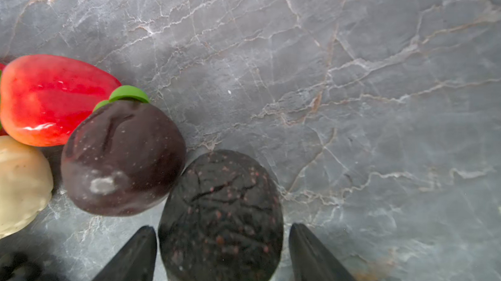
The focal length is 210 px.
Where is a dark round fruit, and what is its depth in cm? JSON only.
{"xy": [221, 223], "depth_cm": 7.7}
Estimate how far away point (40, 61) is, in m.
0.13
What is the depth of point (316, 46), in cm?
12.3
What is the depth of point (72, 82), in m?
0.13
